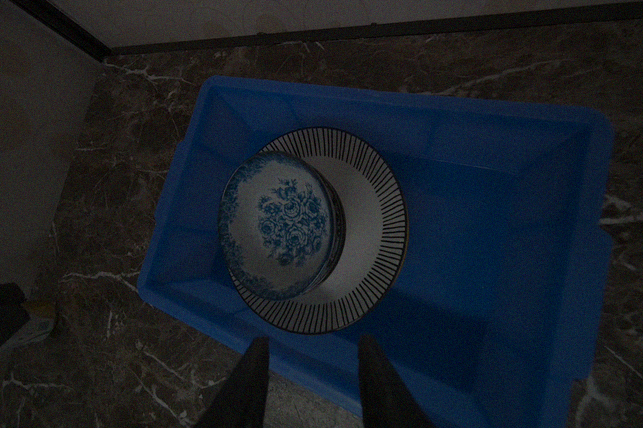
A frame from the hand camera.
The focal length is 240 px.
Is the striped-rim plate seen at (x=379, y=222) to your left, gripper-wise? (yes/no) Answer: no
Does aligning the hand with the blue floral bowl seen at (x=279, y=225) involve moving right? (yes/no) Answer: no
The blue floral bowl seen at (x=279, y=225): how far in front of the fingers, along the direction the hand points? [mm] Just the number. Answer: 156
